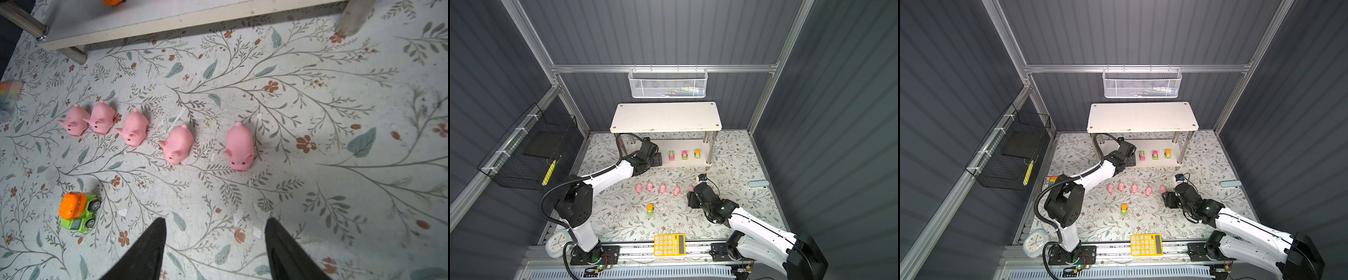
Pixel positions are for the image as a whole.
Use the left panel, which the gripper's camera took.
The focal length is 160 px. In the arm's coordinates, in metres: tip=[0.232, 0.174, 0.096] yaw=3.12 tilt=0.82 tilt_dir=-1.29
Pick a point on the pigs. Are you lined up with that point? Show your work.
Pigs: at (134, 128)
Spot straight below the gripper: (238, 209)
Gap right in the picture ≈ -0.134 m
Gap up in the picture ≈ 0.094 m
Picture right, in the arm's axes = (cos(yaw), sin(yaw)) = (cos(3.12), sin(3.12)) = (-1.000, 0.022)
Picture up, in the arm's axes = (-sin(yaw), cos(yaw)) = (-0.022, -1.000)
Move = gap right · picture right + gap up · picture up = -0.134 · (-1.000, 0.022) + 0.094 · (-0.022, -1.000) = (0.132, -0.097) m
Goal = tip + move = (0.232, 0.174) + (0.132, -0.097) = (0.364, 0.077) m
Distance to move = √(0.132² + (-0.097)²) = 0.164 m
Lined up (within 0.02 m)? 0.164 ≥ 0.02, so no
